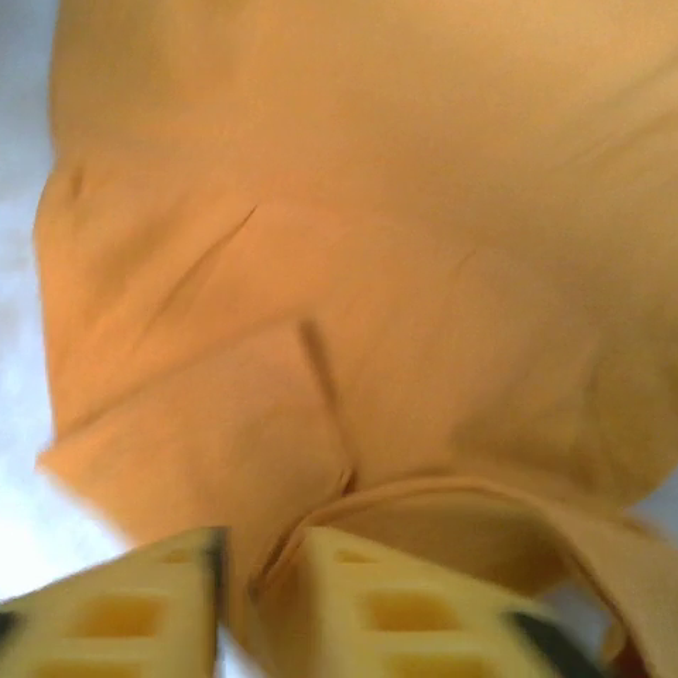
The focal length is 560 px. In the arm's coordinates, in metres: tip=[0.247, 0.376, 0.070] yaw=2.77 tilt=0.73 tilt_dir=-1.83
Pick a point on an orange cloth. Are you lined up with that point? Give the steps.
Orange cloth: at (376, 253)
Going straight down, the gripper lands at: (285, 534)
Gap right in the picture ≈ 0.028 m
Gap up in the picture ≈ 0.079 m
Picture right, in the arm's axes = (cos(yaw), sin(yaw)) = (cos(2.77), sin(2.77)) = (-0.932, 0.363)
Picture up, in the arm's axes = (-sin(yaw), cos(yaw)) = (-0.363, -0.932)
Move = gap right × picture right + gap up × picture up = 0.028 × (-0.932, 0.363) + 0.079 × (-0.363, -0.932) = (-0.055, -0.063) m
New position = tip + move = (0.247, 0.376) + (-0.055, -0.063) = (0.192, 0.313) m
Length of the move = √((-0.055)² + (-0.063)²) = 0.084 m
Lined up (within 0.02 m)? 0.084 ≥ 0.02, so no
